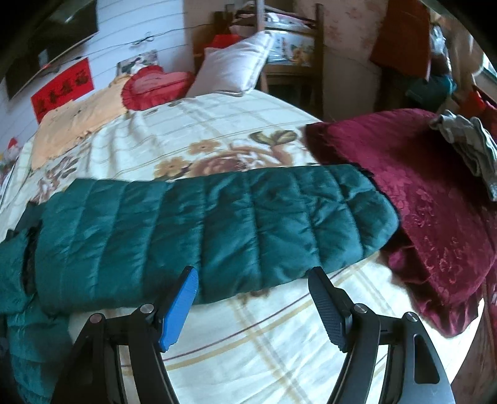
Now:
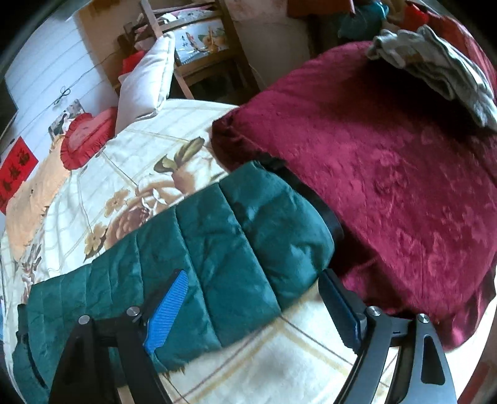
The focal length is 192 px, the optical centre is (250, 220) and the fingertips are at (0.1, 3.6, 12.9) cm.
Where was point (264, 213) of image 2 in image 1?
[360, 196]
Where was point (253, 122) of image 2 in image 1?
[343, 139]
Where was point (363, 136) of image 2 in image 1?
[413, 177]
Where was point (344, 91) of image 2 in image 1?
[407, 144]
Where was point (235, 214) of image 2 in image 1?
[342, 191]
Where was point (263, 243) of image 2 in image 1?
[359, 212]
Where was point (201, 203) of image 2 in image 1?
[315, 173]
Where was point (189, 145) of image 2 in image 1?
[284, 133]
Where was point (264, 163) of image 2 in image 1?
[360, 169]
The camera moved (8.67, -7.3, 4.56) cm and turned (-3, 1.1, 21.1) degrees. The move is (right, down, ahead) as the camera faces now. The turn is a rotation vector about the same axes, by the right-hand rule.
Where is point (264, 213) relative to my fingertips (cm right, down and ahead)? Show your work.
Same point in image 1: (360, 196)
Lens distortion: too large to triangulate
Depth by eye ≈ 13.6 cm
Right of the camera = (x - centre x) × depth / focal length = (264 - 250) × 13.6 / 192 = 1.0 cm
Down from the camera = (y - centre y) × depth / focal length = (213 - 220) × 13.6 / 192 = -0.5 cm
Offset = (right, down, depth) - fingertips = (1.0, -0.5, 13.6) - (0.1, 3.6, 12.9) = (0.9, -4.1, 0.7) cm
Is that point where the fingertips would close? no
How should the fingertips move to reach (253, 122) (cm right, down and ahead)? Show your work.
Same point in image 1: (343, 139)
Lens distortion: too large to triangulate
Depth by eye ≈ 23.4 cm
Right of the camera ≈ 0.5 cm
Down from the camera ≈ -13.1 cm
Offset = (right, down, depth) - fingertips = (0.5, -13.1, 23.4) - (0.1, 3.6, 12.9) = (0.4, -16.7, 10.5) cm
Is that point where the fingertips would close? no
